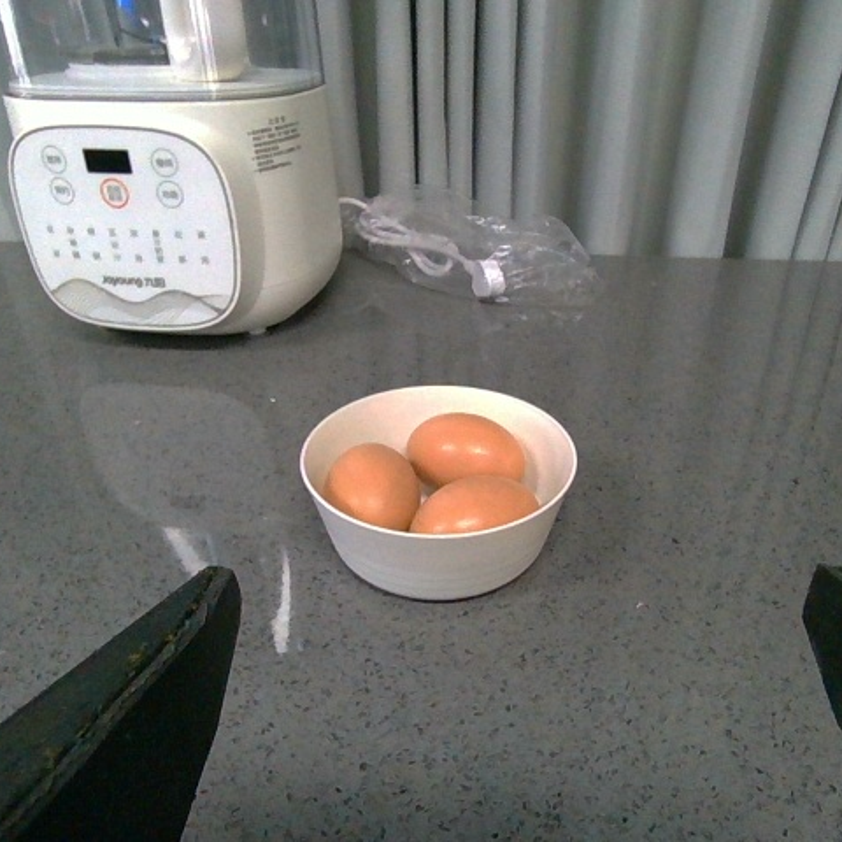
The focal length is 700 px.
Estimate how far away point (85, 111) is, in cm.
41.4
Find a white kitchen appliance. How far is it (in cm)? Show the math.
Position in the image: (176, 192)
Edge pixels: (11, 175), (331, 148)
Apparent size = √((331 - 11)² + (175 - 148)²) = 321 px
True size ≈ 21.2 cm
Depth = focal length × true size / apparent size = 700 × 21.2 / 321 = 46.2 cm
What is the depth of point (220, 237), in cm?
44.2
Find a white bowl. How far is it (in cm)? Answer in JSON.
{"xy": [402, 562], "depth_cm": 26.7}
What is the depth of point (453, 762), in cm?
22.6
